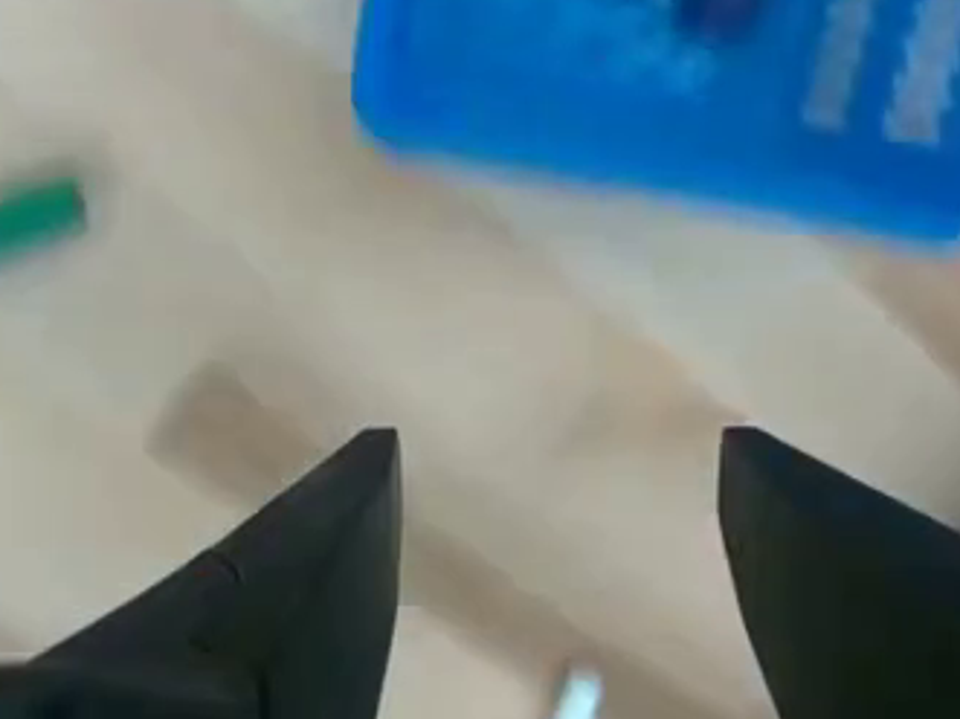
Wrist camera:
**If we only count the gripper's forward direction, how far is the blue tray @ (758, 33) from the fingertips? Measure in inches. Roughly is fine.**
5 inches

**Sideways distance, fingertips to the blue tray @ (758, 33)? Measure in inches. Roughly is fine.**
right: 2 inches

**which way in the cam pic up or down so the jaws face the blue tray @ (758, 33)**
up

